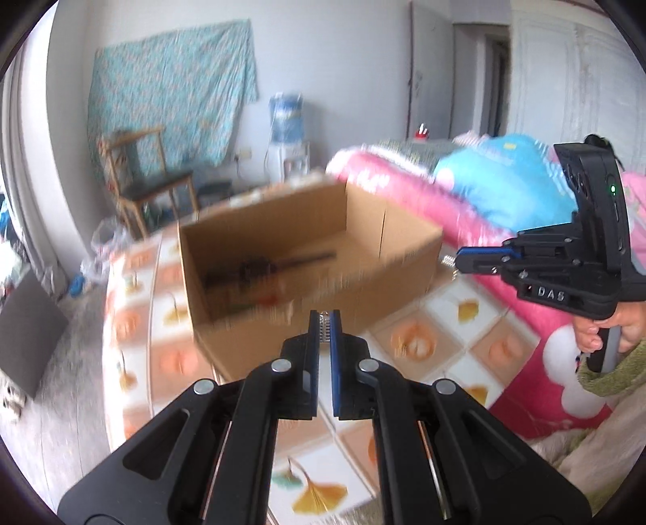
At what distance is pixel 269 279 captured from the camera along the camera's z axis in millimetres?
380

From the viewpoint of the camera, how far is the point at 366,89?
1885 mm

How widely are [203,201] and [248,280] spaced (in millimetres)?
1270

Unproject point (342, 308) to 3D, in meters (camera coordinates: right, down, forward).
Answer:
(0.018, 0.052, 0.248)

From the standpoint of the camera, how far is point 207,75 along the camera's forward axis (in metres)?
1.275

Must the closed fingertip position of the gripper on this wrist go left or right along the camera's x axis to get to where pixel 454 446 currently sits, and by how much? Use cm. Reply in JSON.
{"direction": "right", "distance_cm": 3.3}

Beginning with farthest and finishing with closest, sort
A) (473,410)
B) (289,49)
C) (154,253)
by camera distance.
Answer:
(289,49) > (154,253) > (473,410)

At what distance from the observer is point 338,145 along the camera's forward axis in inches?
83.19

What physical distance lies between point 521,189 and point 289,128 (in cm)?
161.4

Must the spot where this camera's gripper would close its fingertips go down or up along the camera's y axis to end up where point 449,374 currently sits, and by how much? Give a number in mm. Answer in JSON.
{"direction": "down", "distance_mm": 105}

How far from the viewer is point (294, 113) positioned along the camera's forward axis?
1.565 metres

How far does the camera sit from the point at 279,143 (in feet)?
5.547

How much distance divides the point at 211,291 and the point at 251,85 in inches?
70.30

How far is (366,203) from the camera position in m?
0.415

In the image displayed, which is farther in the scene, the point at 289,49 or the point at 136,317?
the point at 289,49

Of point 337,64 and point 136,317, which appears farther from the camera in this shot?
point 337,64

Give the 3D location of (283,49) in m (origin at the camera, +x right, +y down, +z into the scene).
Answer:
(-0.319, -1.604, 1.401)

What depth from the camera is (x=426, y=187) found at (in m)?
0.603

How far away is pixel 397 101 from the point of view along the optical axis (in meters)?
2.074

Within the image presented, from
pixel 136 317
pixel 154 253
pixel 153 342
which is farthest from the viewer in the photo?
pixel 154 253

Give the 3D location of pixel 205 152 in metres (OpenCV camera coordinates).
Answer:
(-0.896, -0.786, 1.595)

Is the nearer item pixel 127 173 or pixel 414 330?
pixel 414 330

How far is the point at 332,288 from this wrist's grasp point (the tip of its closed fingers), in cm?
8.9

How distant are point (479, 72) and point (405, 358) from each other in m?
3.837

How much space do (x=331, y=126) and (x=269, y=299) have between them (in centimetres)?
203.6

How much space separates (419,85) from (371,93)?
24.47 inches

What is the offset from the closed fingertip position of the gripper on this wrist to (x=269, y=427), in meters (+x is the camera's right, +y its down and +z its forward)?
(-0.014, 0.009, -0.079)
